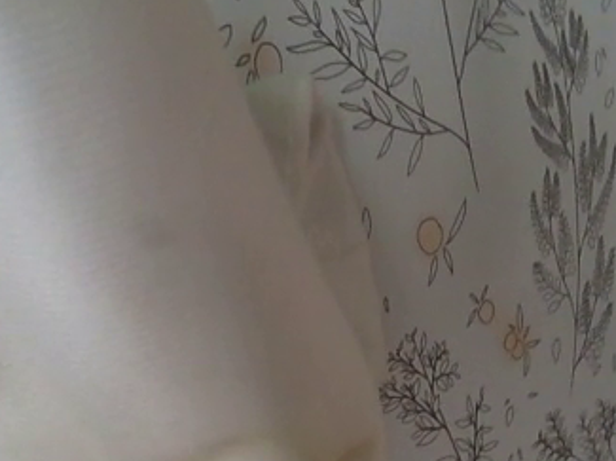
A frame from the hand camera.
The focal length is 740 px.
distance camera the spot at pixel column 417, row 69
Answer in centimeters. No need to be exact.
Roughly 17 cm.
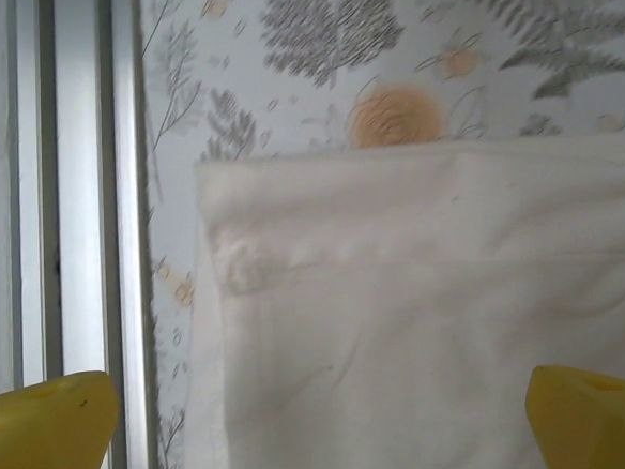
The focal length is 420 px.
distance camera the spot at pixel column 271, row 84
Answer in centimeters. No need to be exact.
Roughly 19 cm.
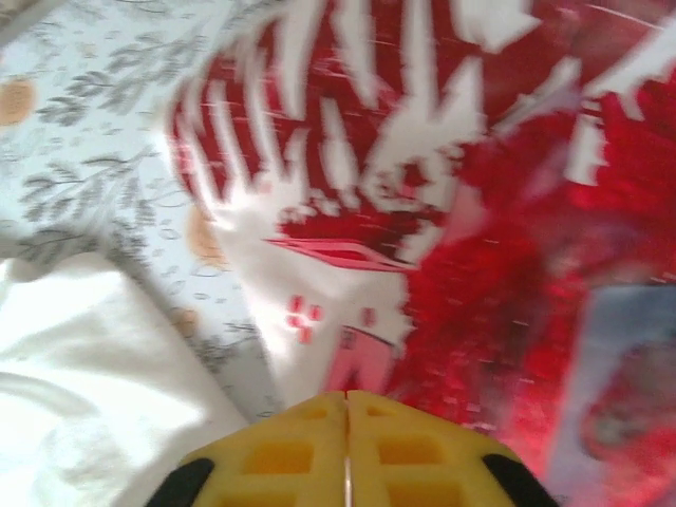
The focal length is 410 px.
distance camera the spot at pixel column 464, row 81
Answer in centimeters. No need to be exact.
Roughly 10 cm.
